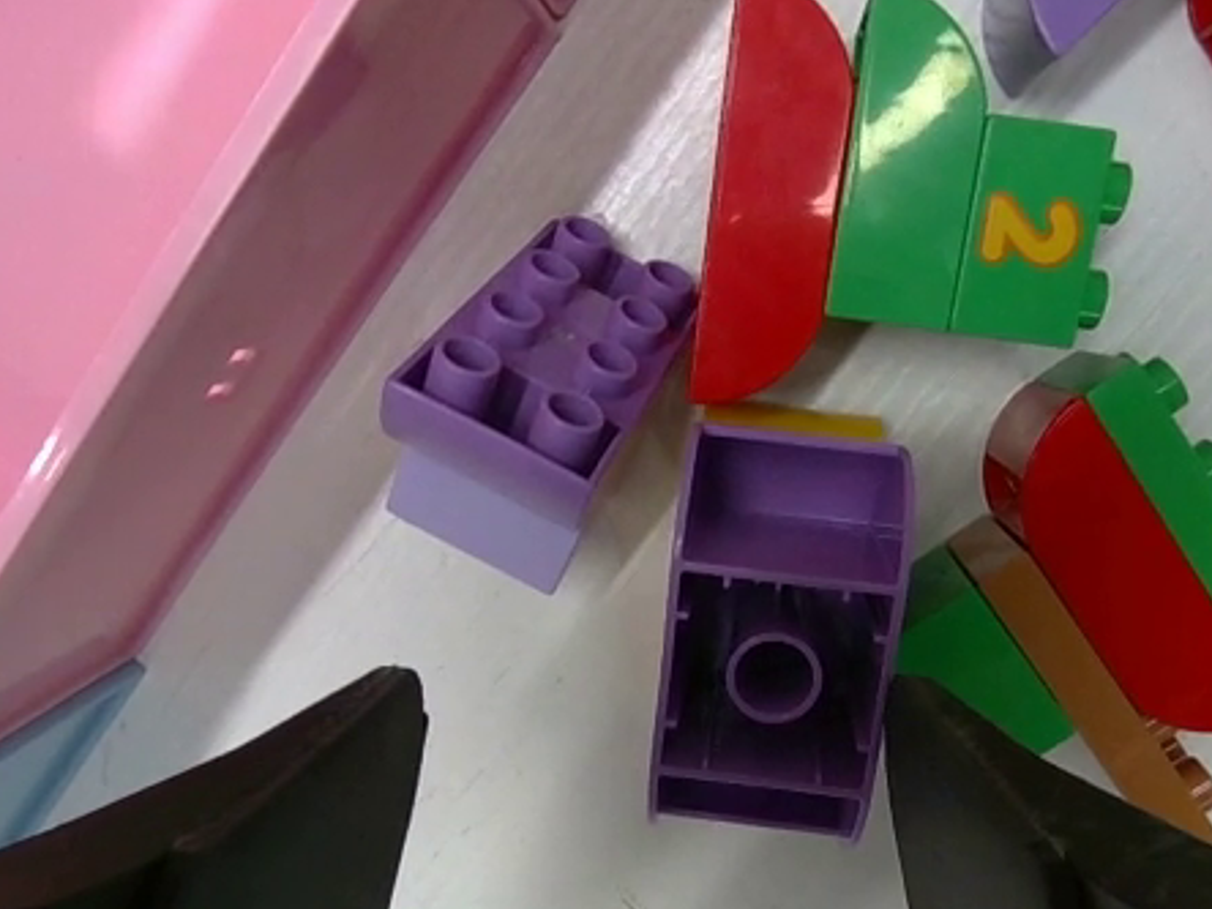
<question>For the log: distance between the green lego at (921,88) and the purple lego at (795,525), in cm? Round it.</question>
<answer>7</answer>
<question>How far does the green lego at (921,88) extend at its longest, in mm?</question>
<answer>45</answer>
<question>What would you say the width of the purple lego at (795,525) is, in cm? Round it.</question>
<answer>3</answer>
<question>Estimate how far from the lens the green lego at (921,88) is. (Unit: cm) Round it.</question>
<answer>16</answer>
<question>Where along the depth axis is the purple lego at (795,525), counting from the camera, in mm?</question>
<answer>161</answer>
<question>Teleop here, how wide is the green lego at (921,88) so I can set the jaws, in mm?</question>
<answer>18</answer>
